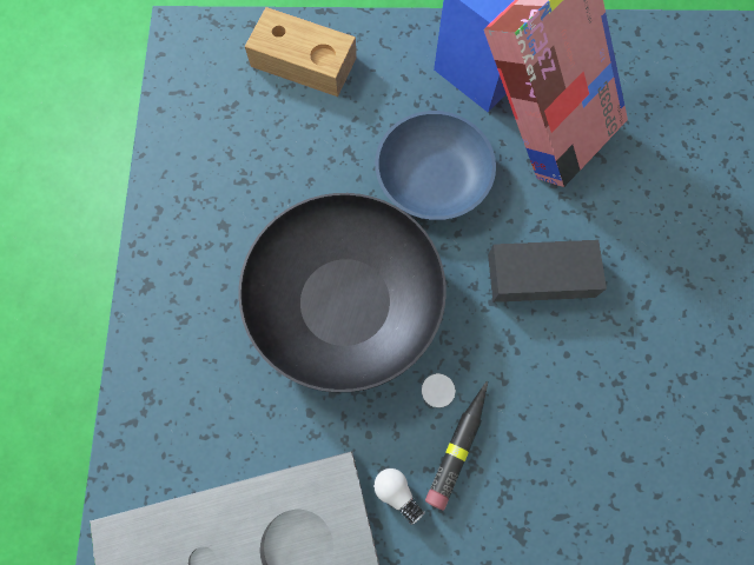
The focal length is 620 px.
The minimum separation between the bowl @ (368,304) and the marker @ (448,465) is 54mm.
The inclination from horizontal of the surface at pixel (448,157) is 2°.
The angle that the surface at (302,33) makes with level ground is 0°.
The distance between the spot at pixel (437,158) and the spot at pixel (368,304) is 139mm.
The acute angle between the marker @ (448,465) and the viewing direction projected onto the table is 26°.
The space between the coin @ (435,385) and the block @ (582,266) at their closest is 70mm.
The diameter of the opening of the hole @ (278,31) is 12mm.
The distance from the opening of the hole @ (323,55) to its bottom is 6mm.
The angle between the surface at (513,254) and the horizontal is 0°.
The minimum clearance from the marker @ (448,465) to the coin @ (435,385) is 12mm.
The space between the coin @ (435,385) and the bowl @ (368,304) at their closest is 27mm.
